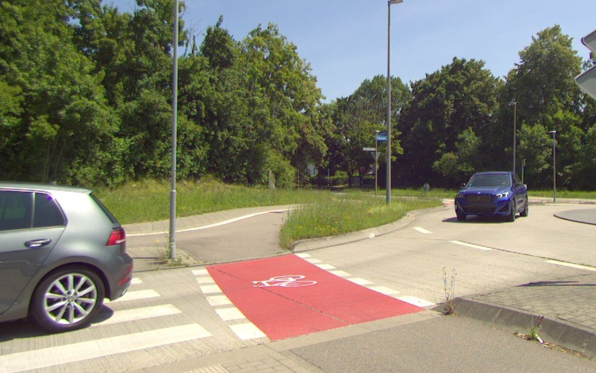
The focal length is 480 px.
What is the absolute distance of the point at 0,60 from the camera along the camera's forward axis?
16.9 meters

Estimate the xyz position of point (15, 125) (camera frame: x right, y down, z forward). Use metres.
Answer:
(-9.78, -2.05, 17.42)

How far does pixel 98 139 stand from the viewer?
2065 cm

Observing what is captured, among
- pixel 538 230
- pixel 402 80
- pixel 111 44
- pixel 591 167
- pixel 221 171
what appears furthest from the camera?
pixel 402 80

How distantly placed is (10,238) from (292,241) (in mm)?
6428

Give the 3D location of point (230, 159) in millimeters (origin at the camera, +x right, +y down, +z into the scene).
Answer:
(-3791, -1514, 27898)

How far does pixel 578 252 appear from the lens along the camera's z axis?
8680 millimetres

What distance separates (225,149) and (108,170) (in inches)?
308

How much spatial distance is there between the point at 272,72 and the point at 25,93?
25.3 metres

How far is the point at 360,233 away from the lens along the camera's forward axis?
12003 millimetres

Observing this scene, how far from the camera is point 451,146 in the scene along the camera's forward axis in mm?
61325

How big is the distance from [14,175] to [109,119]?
427cm

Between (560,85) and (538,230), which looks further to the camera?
(560,85)

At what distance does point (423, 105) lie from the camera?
62.9 meters

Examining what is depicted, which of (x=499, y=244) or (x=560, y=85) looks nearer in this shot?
(x=499, y=244)

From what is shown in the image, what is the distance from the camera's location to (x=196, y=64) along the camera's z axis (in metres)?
25.3

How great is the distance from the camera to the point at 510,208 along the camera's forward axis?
1527 centimetres

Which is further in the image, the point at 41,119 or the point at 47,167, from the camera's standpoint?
the point at 47,167

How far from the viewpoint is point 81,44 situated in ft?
79.6

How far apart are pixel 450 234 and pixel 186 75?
17.9 m

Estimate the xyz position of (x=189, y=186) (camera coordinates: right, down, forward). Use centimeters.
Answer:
(-522, -4, 2393)

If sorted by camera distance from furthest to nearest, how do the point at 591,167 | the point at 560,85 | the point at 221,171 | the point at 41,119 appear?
the point at 560,85 > the point at 591,167 > the point at 221,171 > the point at 41,119

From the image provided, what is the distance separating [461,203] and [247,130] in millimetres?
15332
